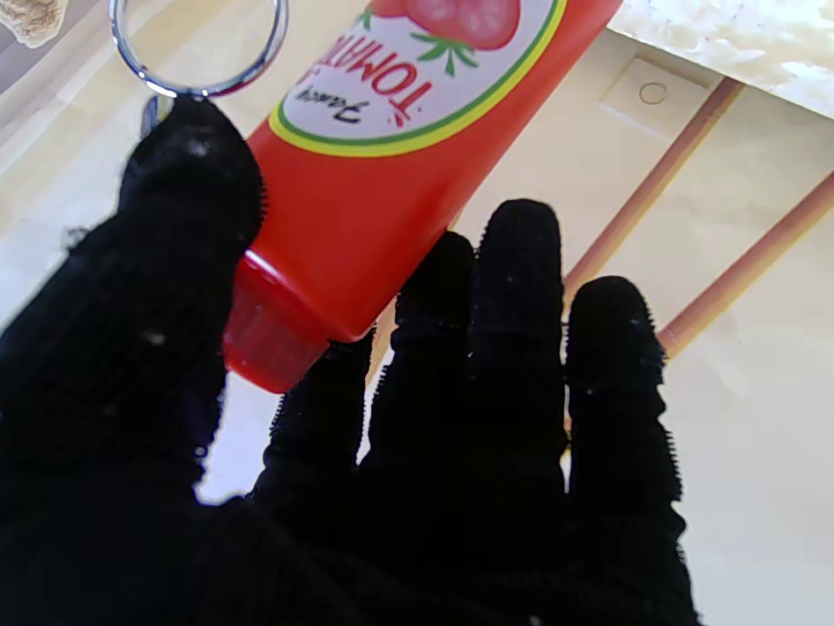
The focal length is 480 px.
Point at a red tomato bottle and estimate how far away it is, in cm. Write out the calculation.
Pixel: (390, 130)
Opposite edges: (295, 85), (459, 212)
Apparent size = sqrt((459 - 295)^2 + (212 - 85)^2) = 207 px
True size ≈ 5.1 cm
Depth = focal length * true size / apparent size = 480 * 5.1 / 207 = 11.8 cm
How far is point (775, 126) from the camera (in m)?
0.239
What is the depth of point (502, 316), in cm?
11.1
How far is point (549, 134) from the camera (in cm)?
28.1
